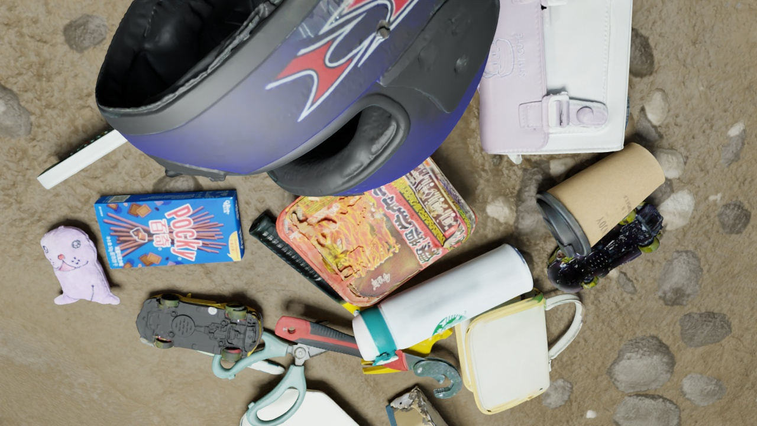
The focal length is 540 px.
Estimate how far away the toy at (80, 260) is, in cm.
64.5
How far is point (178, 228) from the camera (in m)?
0.628
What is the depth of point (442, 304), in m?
0.631
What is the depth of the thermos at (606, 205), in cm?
64.2
